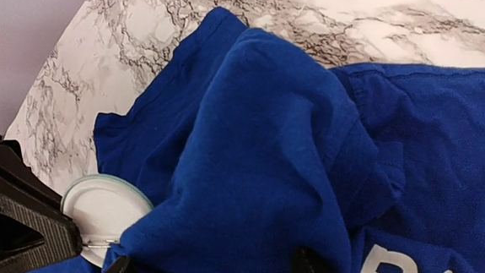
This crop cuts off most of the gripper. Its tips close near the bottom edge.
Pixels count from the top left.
(1) From the fingertips, how far forward (along the gripper axis) is the white disc?
Solution: Close to 0.015 meters.
(2) Need the left-right offset of the white disc wrt the fingertips.
Solution: Around 0.040 meters left.
